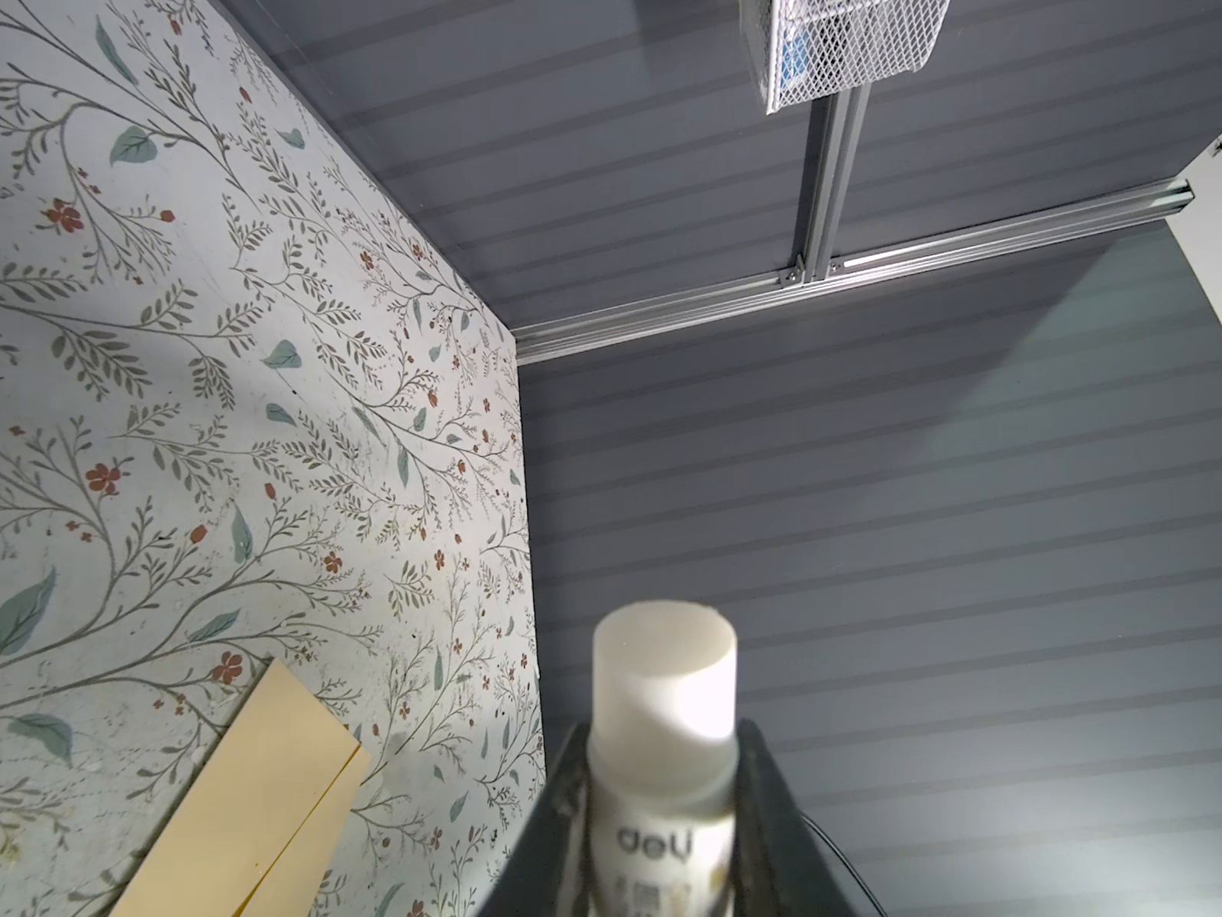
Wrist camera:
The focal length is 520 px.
Input: Teleop here, how wide is the small translucent cap so I can set the jaws?
Output: Best guess: 21mm.
Input: How far from the camera would you say the envelope is?
Output: The envelope sits about 263mm away.
